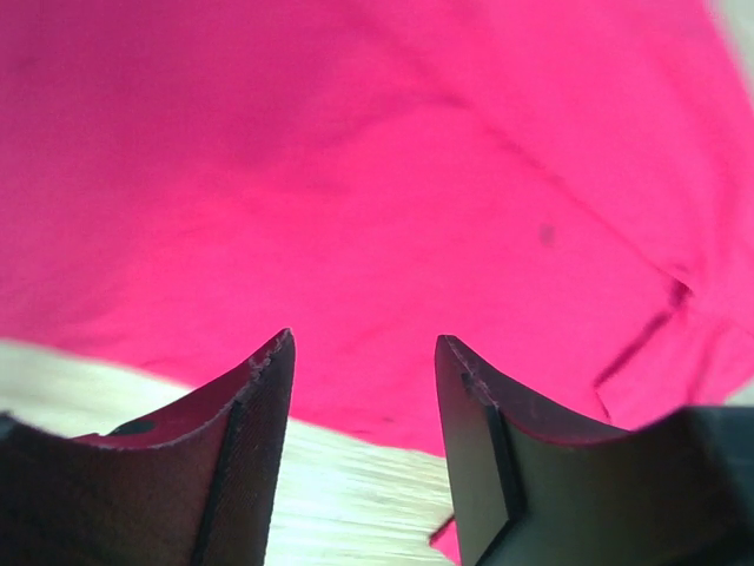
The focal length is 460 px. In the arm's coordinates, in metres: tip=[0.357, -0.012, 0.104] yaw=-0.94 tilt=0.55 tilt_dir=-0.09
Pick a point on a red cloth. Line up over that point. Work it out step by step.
Red cloth: at (514, 176)
Spot straight below the gripper: (298, 245)
Gap right in the picture: about 0.120 m
Gap up in the picture: about 0.024 m
Picture right, in the arm's axes = (cos(yaw), sin(yaw)) = (cos(-0.94), sin(-0.94)) = (0.590, -0.808)
Picture up, in the arm's axes = (-sin(yaw), cos(yaw)) = (0.808, 0.590)
Move = gap right * picture right + gap up * picture up = 0.120 * (0.590, -0.808) + 0.024 * (0.808, 0.590) = (0.090, -0.083) m
Target = tip + move = (0.357, -0.012) + (0.090, -0.083) = (0.447, -0.095) m
Distance to move = sqrt(0.090^2 + (-0.083)^2) = 0.122 m
Already lined up (within 0.02 m)? 0.122 >= 0.02, so no
